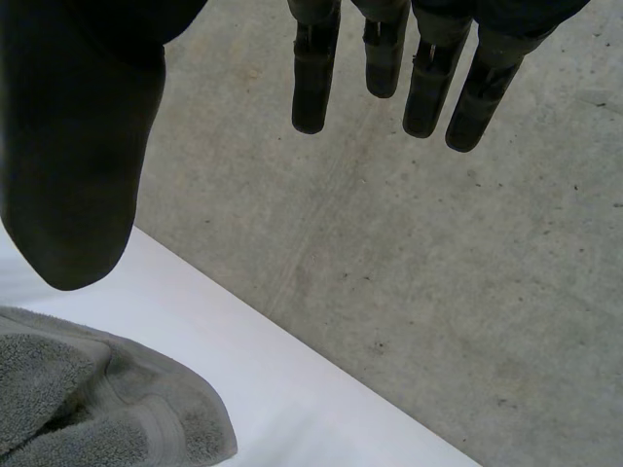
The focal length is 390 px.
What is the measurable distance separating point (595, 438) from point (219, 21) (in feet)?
3.205

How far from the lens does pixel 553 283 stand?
1.874 feet

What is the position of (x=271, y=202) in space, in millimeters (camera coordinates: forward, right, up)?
(744, -71, 53)

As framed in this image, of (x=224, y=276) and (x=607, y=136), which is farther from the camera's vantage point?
(x=224, y=276)

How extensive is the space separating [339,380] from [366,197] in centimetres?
31.9

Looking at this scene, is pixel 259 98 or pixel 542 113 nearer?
pixel 542 113

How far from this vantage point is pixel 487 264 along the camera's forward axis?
1.984 feet

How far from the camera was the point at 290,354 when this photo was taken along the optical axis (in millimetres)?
660

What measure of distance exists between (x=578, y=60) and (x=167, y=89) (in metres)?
0.759

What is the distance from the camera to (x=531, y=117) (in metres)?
0.578

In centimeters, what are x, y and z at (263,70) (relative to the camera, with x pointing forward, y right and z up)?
(74.8, -8.8, 31.3)

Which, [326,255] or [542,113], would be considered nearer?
[542,113]

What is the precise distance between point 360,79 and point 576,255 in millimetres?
445

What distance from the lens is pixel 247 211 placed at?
0.763m

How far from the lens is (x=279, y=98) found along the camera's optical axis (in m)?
0.735

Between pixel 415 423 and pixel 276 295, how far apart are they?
0.326 metres

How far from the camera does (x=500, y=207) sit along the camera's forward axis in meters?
0.596

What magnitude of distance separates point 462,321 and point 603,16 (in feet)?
1.607

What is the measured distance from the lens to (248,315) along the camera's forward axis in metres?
0.718

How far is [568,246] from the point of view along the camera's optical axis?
563mm

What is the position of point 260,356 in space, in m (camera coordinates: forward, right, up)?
(0.615, -0.077, -0.203)
